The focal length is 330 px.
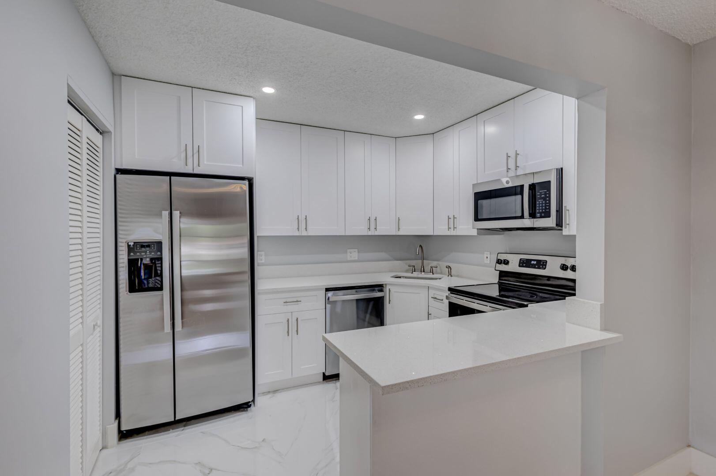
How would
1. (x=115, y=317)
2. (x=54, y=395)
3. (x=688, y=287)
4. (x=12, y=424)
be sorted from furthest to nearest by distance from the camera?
(x=115, y=317) > (x=688, y=287) > (x=54, y=395) > (x=12, y=424)

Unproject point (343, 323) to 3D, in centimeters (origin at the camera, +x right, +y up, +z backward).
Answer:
(-13, -80, -308)

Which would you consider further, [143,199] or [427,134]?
[427,134]

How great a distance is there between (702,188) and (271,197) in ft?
9.86

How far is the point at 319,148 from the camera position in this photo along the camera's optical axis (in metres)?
3.33

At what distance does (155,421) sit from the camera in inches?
89.4

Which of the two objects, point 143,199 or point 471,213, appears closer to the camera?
point 143,199

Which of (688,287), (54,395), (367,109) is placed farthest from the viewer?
(367,109)

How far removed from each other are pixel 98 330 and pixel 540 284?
10.1 feet

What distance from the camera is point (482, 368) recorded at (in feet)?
3.66

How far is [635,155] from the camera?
1.58 m

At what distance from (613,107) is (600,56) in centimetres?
23

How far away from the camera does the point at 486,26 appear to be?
1.17 metres

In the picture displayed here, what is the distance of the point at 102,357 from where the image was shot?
2.07m

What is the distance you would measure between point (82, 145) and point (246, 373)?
1832 mm

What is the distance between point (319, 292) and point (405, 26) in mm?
2331

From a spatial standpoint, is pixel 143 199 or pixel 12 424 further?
pixel 143 199

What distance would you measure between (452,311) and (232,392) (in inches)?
72.5

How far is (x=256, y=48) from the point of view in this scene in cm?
191

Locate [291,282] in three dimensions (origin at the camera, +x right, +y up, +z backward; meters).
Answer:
(-0.63, -0.42, -3.13)

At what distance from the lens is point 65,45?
1367 millimetres

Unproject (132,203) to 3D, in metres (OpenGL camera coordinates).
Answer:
(-1.49, 0.23, -2.18)

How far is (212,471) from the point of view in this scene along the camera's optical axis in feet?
6.21
